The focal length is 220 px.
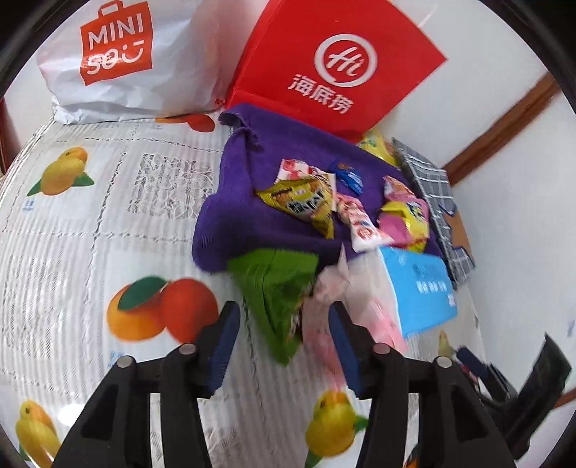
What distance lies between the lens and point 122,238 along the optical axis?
0.137m

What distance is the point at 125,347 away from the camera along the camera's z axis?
10.7 cm

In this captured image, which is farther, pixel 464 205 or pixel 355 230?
pixel 464 205

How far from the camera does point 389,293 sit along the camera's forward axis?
0.543ft

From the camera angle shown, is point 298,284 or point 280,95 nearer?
point 298,284

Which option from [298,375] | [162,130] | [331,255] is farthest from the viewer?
[162,130]

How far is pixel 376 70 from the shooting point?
20.7 centimetres

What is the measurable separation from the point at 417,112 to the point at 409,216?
35.0cm

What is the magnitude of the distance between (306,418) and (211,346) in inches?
4.72

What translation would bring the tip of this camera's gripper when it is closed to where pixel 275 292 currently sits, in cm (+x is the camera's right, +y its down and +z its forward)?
(-0.5, -0.8, 0.6)

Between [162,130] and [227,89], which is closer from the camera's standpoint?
[162,130]

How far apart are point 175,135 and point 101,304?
0.196 meters

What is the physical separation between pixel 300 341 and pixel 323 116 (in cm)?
30.2

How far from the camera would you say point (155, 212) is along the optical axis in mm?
161

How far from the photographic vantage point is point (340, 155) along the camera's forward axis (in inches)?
13.12

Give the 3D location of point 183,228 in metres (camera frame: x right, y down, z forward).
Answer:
(-0.083, -0.018, 0.168)

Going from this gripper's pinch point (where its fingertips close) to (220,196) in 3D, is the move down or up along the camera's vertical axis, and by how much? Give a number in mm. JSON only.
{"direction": "up", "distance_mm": 75}

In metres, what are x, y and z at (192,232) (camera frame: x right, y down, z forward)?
(-0.076, -0.015, 0.171)

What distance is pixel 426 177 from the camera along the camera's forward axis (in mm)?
455

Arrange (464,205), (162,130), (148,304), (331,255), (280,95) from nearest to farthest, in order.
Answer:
(148,304) → (331,255) → (162,130) → (280,95) → (464,205)

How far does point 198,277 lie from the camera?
15.6 centimetres

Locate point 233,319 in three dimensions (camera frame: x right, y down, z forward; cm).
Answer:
(-2.6, 3.5, 10.7)

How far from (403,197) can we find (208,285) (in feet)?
0.978

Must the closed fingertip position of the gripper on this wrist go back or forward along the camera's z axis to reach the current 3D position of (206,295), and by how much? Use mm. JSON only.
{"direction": "forward", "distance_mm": 22}

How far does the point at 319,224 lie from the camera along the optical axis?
215mm

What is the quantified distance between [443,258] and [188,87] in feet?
1.556

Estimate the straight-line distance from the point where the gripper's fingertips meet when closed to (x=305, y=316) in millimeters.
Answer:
32
